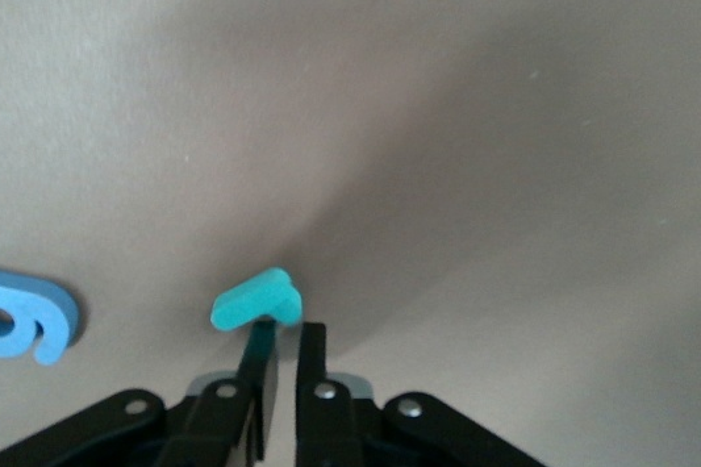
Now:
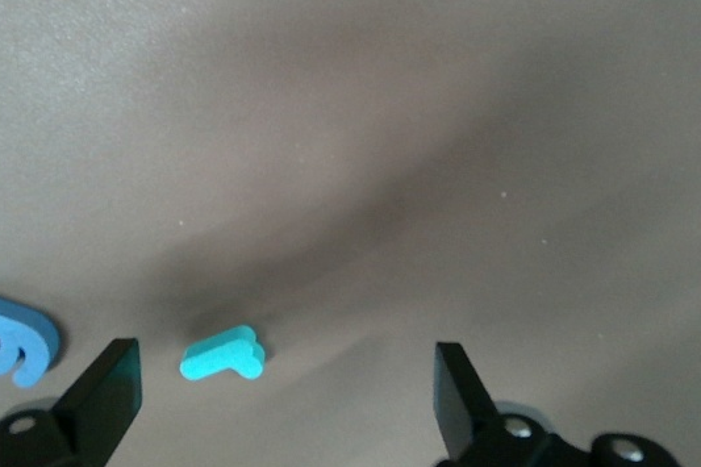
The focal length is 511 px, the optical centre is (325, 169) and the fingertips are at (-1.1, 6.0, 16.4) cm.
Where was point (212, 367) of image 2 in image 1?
[246, 315]
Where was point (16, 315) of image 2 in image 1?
[27, 286]
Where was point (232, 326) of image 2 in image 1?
[262, 270]
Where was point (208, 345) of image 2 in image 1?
[240, 291]
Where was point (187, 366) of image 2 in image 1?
[218, 316]
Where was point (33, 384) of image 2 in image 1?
[56, 360]
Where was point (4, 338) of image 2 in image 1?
[17, 313]
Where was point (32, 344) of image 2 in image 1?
[48, 315]
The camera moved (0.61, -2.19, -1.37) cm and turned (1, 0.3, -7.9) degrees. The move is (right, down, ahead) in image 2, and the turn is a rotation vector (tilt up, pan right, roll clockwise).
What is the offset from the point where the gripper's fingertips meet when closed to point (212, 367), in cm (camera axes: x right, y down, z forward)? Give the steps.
In image 1: (246, 315)
Lens distortion: small
Without the rotation = (246, 315) rotated by (-1, -0.3, 7.9) degrees = (223, 312)
Disparity in y = 312 - 367 = -55 px
Pixels from centre = 312 - 169 = 143 px
Depth = (focal length * move down - pixels from centre * move ahead) / disparity = (511 * (-2.19) - 143 * (-1.37)) / (-55) = (-1119.09 - (-195.91)) / (-55) = -923.18 / (-55) = 16.8 cm
Right of the camera = (x - centre x) * depth / focal length = (212 - 325) * 16.8 / 511 = -3.7 cm
Down from the camera = (y - centre y) * depth / focal length = (367 - 169) * 16.8 / 511 = 6.5 cm
From the fingertips = (right, down, depth) - fingertips = (-3.7, 6.5, 16.8) - (-1.1, 6.0, 16.4) = (-2.6, 0.5, 0.4) cm
Between the fingers? maybe
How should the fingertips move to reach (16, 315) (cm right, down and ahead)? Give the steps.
In image 1: (27, 286)
Lens distortion: small
Without the rotation = (27, 286) rotated by (-1, -0.3, 7.9) degrees = (8, 253)
Disparity in y = 253 - 315 = -62 px
Pixels from centre = 253 - 169 = 84 px
Depth = (focal length * move down - pixels from centre * move ahead) / disparity = (511 * (-2.19) - 84 * (-1.37)) / (-62) = (-1119.09 - (-115.08)) / (-62) = -1004.01 / (-62) = 16.2 cm
Right of the camera: about -10.0 cm
Down from the camera: about 4.7 cm
From the fingertips = (right, down, depth) - fingertips = (-10.0, 4.7, 16.2) - (-1.1, 6.0, 16.4) = (-8.9, -1.3, -0.2) cm
Between the fingers? no
